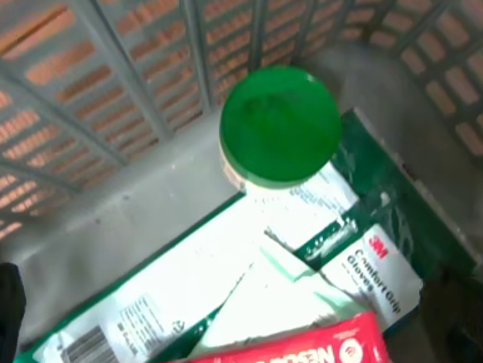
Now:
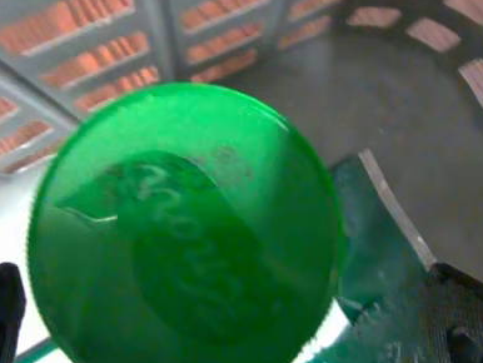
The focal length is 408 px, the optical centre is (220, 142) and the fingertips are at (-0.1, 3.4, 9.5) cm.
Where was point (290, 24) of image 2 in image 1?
[313, 24]
